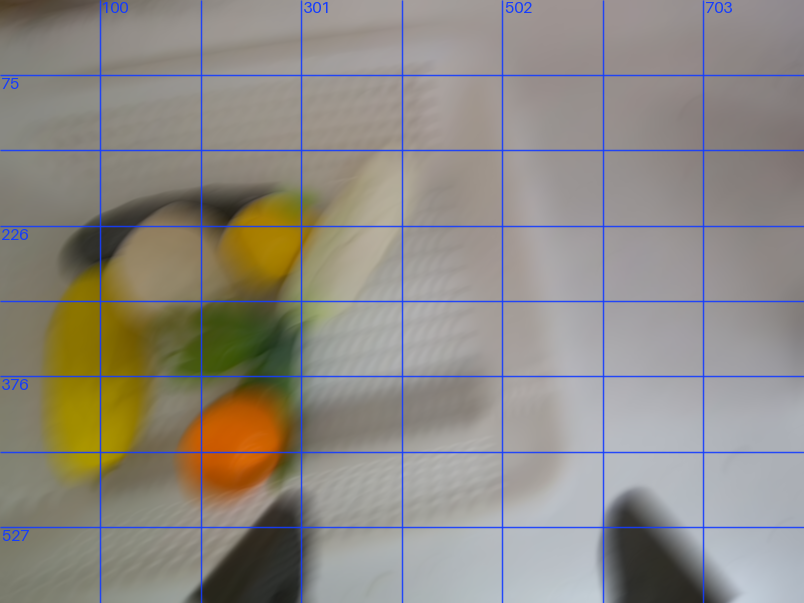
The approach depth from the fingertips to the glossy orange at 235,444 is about 0.138 meters.
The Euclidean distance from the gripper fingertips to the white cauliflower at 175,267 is 0.254 meters.
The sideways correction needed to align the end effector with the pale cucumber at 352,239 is 0.068 meters to the left.
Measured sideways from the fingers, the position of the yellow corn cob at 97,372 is 0.222 meters to the left.
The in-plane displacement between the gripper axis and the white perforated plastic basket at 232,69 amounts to 0.134 meters to the left and 0.063 meters up.
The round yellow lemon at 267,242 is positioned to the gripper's left.
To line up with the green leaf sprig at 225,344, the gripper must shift left.
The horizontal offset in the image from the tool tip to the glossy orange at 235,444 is 0.130 meters to the left.
